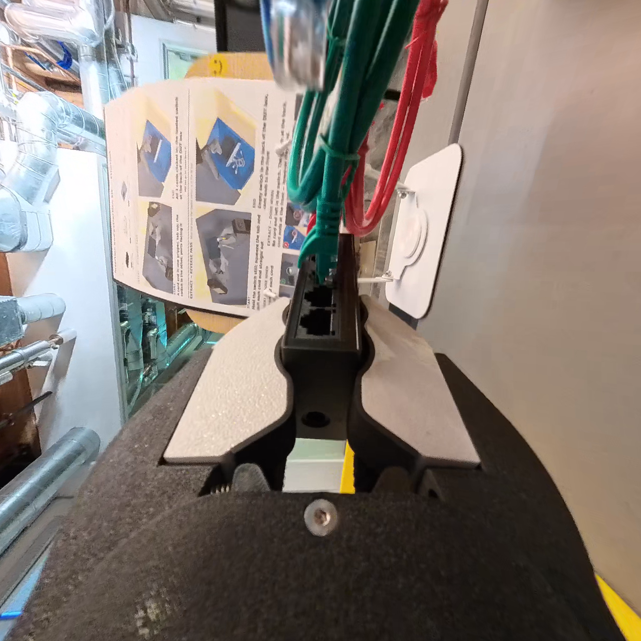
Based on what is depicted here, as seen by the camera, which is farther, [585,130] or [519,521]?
[585,130]

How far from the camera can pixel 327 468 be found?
10.496 ft

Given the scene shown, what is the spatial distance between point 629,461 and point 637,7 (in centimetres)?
27.4

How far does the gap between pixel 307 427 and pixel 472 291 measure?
0.868ft

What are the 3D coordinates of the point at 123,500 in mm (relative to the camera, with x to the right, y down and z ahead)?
(-38, 35, 55)

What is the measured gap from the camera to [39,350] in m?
2.234

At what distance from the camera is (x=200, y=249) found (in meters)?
0.391

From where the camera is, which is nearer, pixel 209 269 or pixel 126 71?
pixel 209 269

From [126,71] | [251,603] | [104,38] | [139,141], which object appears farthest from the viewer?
[126,71]

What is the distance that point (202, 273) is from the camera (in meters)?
0.399

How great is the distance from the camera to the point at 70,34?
221.2 cm

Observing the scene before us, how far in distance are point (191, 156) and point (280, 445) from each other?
410mm

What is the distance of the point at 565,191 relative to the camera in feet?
0.676

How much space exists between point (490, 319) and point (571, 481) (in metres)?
0.137

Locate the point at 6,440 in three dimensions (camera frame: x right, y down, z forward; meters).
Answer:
(-2.999, 1.148, 2.772)

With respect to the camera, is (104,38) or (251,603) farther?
(104,38)

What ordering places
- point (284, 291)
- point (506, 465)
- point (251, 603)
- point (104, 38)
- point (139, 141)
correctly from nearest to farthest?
point (251, 603) → point (506, 465) → point (284, 291) → point (139, 141) → point (104, 38)

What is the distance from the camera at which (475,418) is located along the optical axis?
0.235ft

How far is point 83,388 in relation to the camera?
275.4 centimetres

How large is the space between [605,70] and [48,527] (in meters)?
4.115

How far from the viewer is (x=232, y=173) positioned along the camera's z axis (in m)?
0.356

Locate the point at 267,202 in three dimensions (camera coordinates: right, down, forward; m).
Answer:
(-0.065, -0.148, 0.354)

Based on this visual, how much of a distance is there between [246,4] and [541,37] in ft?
2.440
